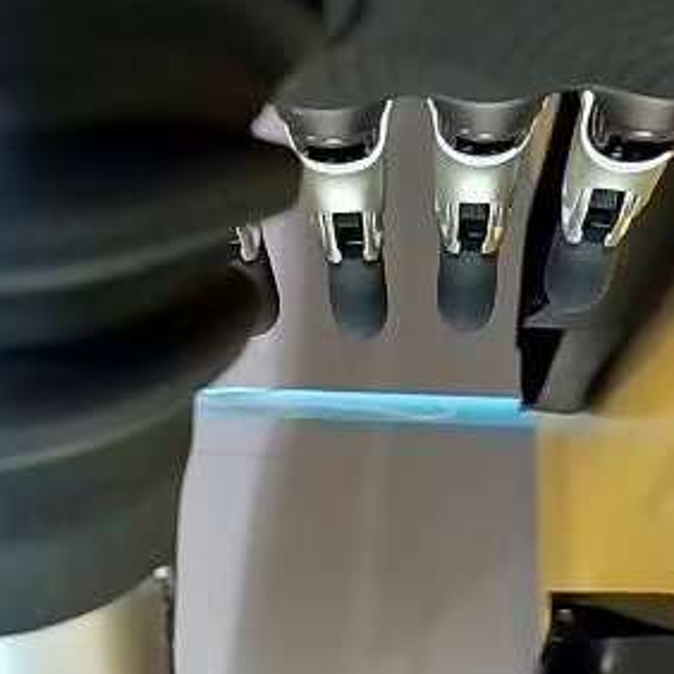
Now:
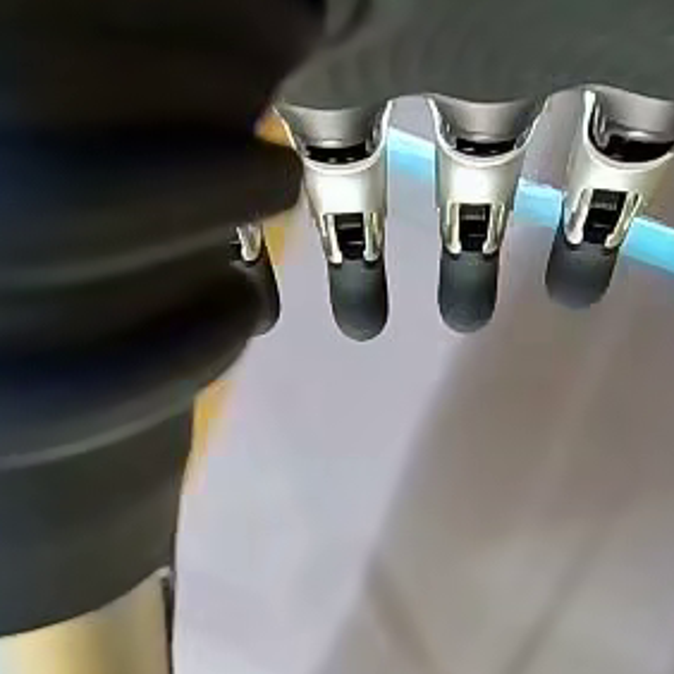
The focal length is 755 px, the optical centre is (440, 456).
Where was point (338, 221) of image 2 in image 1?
on the gripper
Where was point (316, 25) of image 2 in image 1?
on the gripper
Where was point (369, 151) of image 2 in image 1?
on the gripper
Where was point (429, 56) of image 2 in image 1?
on the gripper
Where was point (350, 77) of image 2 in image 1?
on the gripper
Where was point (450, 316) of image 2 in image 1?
on the gripper
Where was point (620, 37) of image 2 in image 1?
on the gripper
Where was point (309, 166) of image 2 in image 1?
on the gripper
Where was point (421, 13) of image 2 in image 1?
on the gripper
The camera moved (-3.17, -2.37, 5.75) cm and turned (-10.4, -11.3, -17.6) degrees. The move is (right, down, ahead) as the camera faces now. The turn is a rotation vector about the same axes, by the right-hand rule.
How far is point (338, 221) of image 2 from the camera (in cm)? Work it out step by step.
In image 1: it moves with the camera, so can't triangulate
Estimated depth ≈ 16.4 cm
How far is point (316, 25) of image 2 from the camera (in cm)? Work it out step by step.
In image 1: it moves with the camera, so can't triangulate
Estimated depth ≈ 6.1 cm
